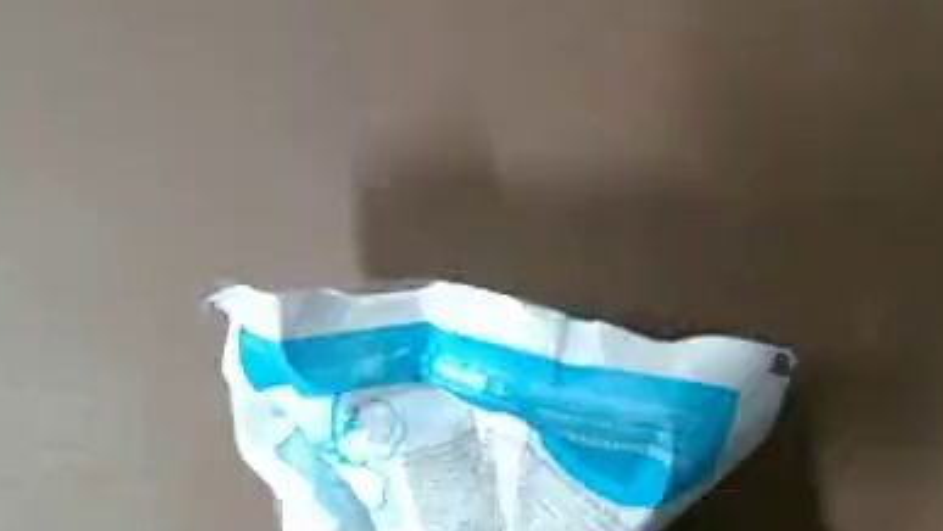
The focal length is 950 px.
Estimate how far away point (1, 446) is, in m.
0.180
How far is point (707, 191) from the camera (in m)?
0.156
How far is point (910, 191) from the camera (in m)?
0.154
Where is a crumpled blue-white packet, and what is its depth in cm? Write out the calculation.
Pixel: (488, 461)
Opposite edges: (273, 499), (769, 432)
Apparent size = √((769 − 273)² + (499 − 432)²) = 501 px
Real size ≈ 7.5 cm
Distance from the camera = focal length × real size / apparent size = 950 × 7.5 / 501 = 14.2 cm
